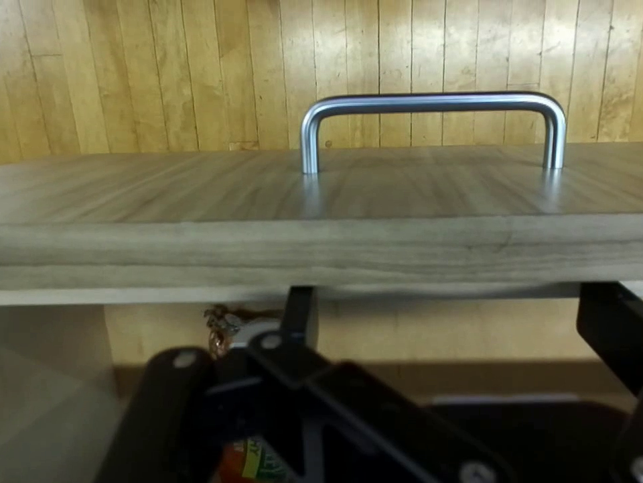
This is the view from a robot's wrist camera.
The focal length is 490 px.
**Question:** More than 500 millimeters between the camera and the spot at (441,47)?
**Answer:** Yes

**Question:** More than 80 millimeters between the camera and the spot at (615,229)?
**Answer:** Yes

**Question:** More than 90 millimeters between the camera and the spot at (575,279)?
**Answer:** Yes

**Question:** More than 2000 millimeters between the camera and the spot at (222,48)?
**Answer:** No

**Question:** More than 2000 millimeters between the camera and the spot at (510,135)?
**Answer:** No

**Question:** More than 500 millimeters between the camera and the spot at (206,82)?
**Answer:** Yes

